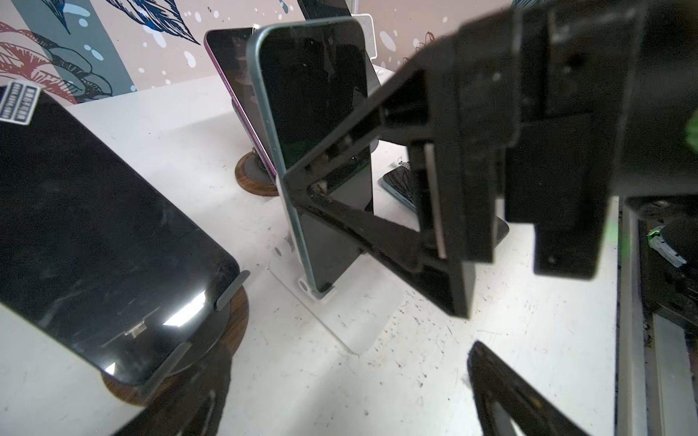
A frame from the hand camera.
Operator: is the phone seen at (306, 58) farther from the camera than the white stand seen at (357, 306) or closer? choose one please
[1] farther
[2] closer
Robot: 2
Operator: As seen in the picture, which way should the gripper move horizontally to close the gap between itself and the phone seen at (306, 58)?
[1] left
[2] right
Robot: 1
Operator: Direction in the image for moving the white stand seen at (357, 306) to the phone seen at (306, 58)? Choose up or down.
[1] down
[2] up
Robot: 2
